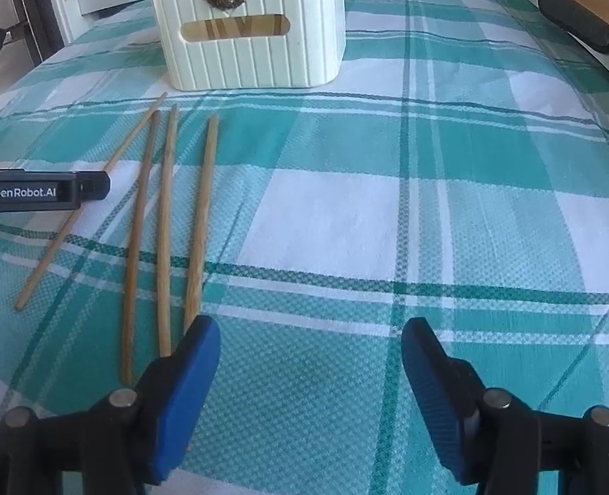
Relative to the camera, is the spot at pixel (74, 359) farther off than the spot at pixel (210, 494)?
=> Yes.
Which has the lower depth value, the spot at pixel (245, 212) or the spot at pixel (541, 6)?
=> The spot at pixel (245, 212).
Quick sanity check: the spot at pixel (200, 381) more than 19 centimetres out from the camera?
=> No.
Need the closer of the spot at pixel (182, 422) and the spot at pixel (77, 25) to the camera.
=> The spot at pixel (182, 422).
